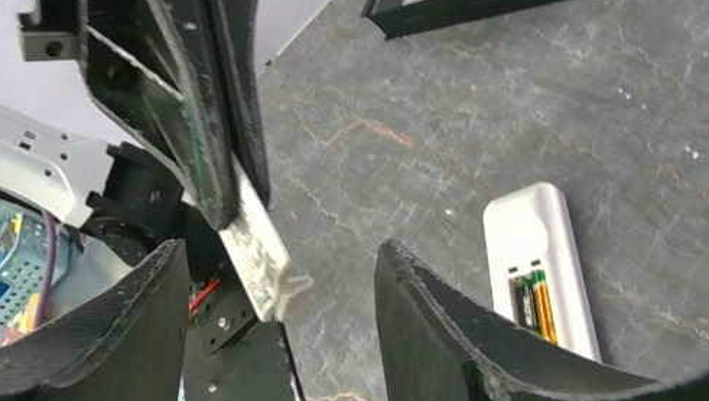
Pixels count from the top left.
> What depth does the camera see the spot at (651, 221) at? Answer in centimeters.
approximately 34.6 cm
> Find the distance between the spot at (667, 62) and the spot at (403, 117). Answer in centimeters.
approximately 19.9 cm
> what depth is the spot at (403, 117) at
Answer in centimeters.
approximately 52.2 cm
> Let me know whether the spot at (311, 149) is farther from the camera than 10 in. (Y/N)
Y
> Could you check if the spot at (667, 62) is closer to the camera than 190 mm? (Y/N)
N
